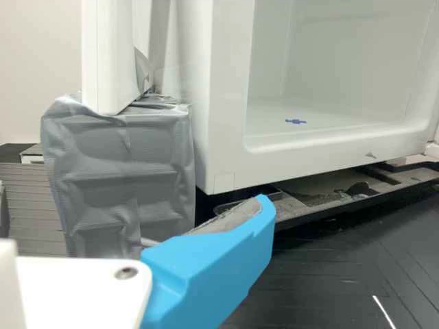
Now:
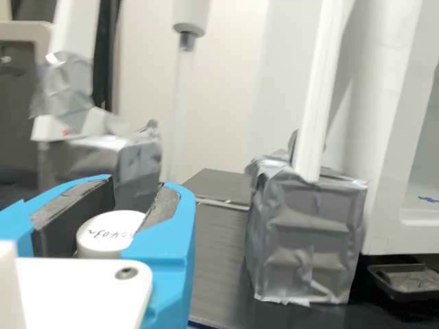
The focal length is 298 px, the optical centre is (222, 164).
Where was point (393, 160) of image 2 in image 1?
[223, 75]
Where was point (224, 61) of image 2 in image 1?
out of view
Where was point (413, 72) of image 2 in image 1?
out of view
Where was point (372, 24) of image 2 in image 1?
out of view
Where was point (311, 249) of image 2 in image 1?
[134, 202]
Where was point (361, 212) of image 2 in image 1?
[186, 146]
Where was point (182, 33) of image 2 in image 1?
out of view
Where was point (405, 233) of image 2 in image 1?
[253, 162]
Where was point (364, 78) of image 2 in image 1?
out of view
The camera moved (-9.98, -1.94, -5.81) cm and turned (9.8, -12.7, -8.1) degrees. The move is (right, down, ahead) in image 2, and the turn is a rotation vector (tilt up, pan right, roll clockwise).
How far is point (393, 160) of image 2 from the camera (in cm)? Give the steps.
Same point in image 1: (223, 75)
Lens distortion: small
With the camera's turn undone = (223, 75) rotated by (-9.8, 12.7, 8.1) degrees = (298, 132)
Shift in x = 298 - 393 = -95 px
Pixels from centre = 298 - 222 = 76 px
Depth = (focal length · move right - pixels from centre · move ahead) / shift = (298 · (-9.98) - 76 · (-5.81)) / (-95) = (-2974.04 - (-441.56)) / (-95) = -2532.48 / (-95) = 26.7 cm
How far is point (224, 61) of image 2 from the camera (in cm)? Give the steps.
Same point in image 1: out of view, so can't triangulate
Depth ≈ 96.9 cm
